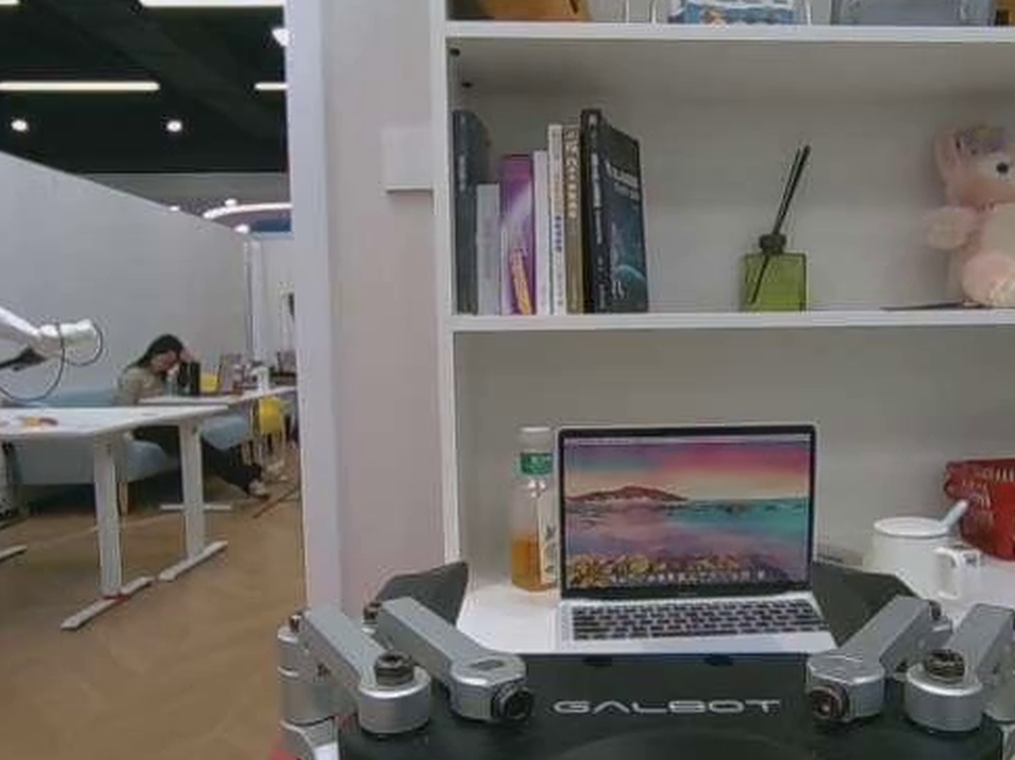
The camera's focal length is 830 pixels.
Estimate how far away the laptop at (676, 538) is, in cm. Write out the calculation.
Physical size ~ 29.3 cm
Edges: (560, 538), (813, 538)
Size in pixels = 813 - 560 = 253 px
Distance from the camera = focal length * physical size / size in pixels = 830 * 29.3 / 253 = 96.1 cm
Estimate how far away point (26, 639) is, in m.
2.919
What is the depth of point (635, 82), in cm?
112.6
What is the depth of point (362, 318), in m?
1.213
